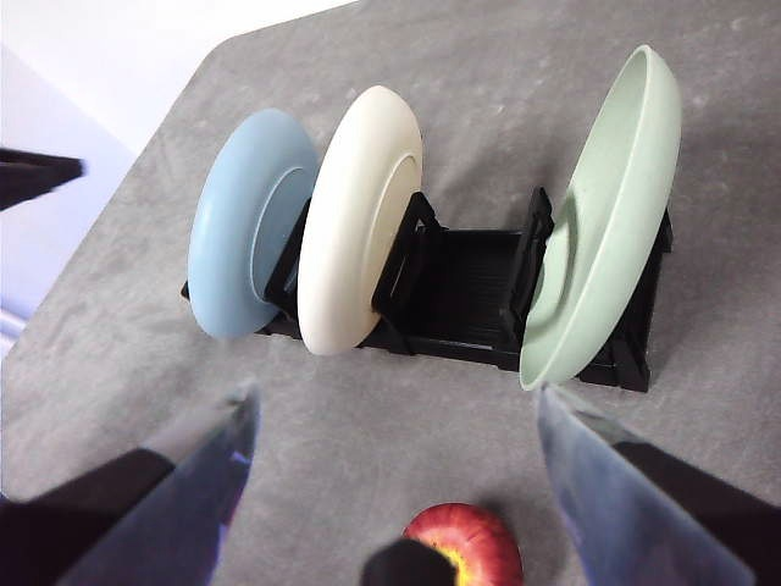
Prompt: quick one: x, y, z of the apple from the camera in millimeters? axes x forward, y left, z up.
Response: (317, -39, -139)

